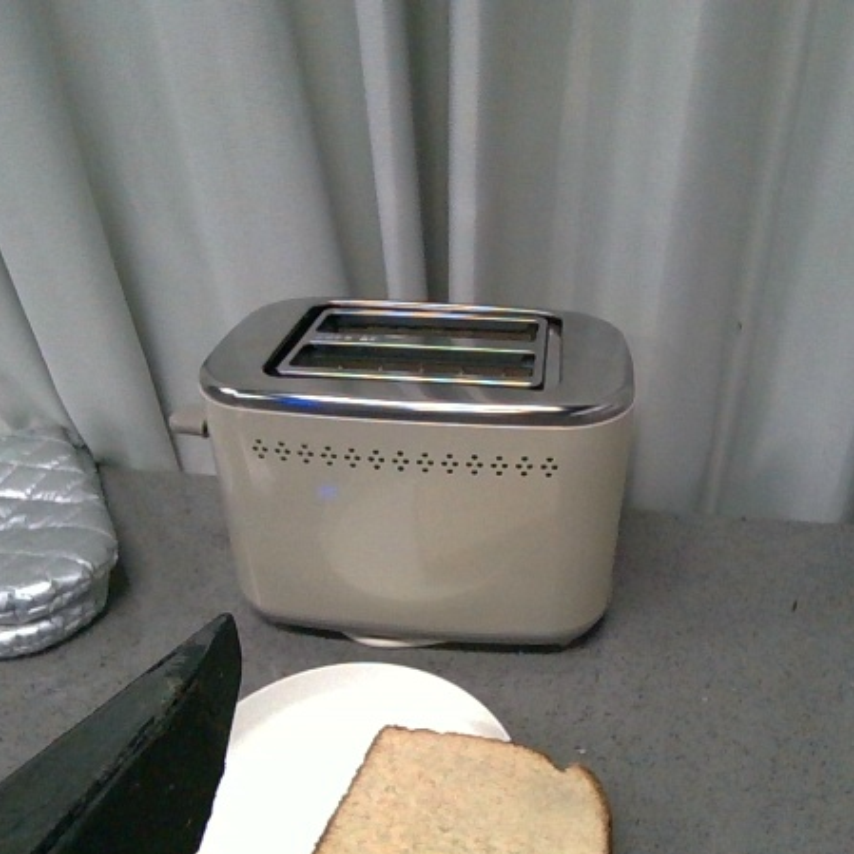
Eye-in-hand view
Tell me how wide the toaster is.
1: 0.14m
2: 0.24m
2
Tell me the distance from the viewpoint to the bread.
1: 0.36m
2: 0.51m
1
Checking: how far is the plate from my camera right now?
1: 0.04m
2: 0.09m
3: 0.19m
4: 0.42m
4
Distance, the plate at pixel x=295, y=759 to the bread at pixel x=465, y=828?
1: 0.06m
2: 0.20m
3: 0.12m
3
